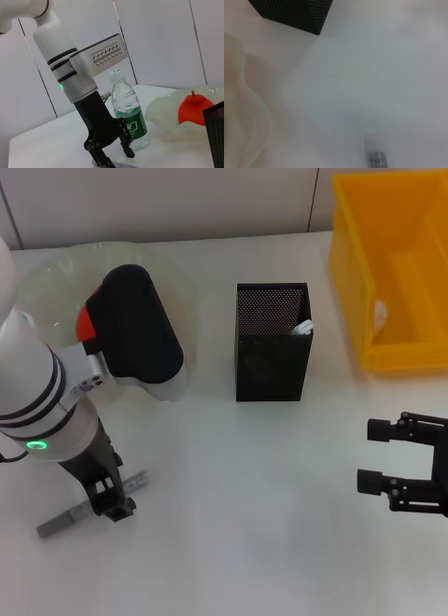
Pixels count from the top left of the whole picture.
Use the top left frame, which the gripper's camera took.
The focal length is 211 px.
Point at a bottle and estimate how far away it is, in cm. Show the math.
Pixel: (127, 113)
Opposite edges: (115, 70), (139, 149)
Apparent span = √((139 − 115)² + (149 − 70)²) = 83 px
True span ≈ 17.9 cm
Depth = focal length × true span / apparent span = 211 × 17.9 / 83 = 45.5 cm
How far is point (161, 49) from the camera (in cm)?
78.9
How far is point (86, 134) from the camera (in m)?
0.635
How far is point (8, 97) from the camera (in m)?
0.810
